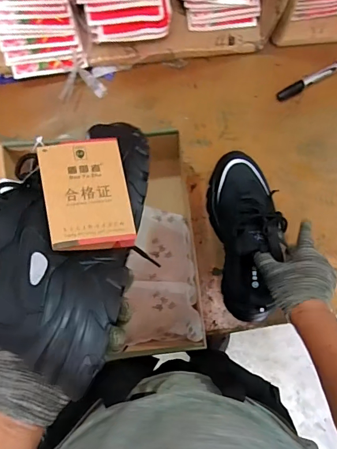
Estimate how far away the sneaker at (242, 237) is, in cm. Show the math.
Edges: (234, 151), (265, 317)
Physical size across the line of sight ~ 27.4 cm
Size in the image = sqrt((265 - 234)**2 + (317 - 151)**2) = 169 px
Focal length ~ 390 px
Depth = focal length * physical size / size in the image = 390 * 27.4 / 169 = 63.2 cm
